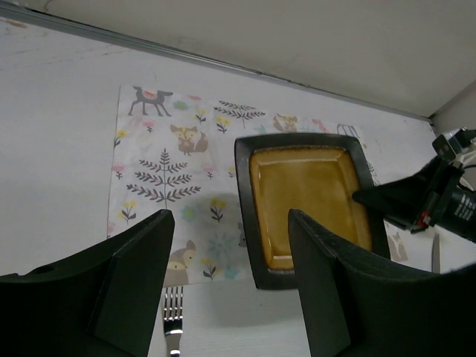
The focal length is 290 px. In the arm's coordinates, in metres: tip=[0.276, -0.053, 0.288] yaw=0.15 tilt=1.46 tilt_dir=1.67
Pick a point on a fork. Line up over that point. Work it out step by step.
Fork: pixel (174, 297)
Spot straight below the gripper: (158, 304)
Gap right in the image ≈ 0.019 m
Gap up in the image ≈ 0.010 m
Image right, in the arm's axes = (cos(yaw), sin(yaw)) = (cos(0.15), sin(0.15)) = (0.989, 0.149)
Image up, in the arm's axes = (-sin(yaw), cos(yaw)) = (-0.149, 0.989)
Move = gap right * image right + gap up * image up = 0.019 * (0.989, 0.149) + 0.010 * (-0.149, 0.989) = (0.017, 0.013) m
Goal = tip + move = (0.276, -0.053) + (0.017, 0.013) = (0.293, -0.040) m
Distance to move = sqrt(0.017^2 + 0.013^2) = 0.021 m
Lined up to begin with (within 0.02 m)? 0.021 >= 0.02, so no
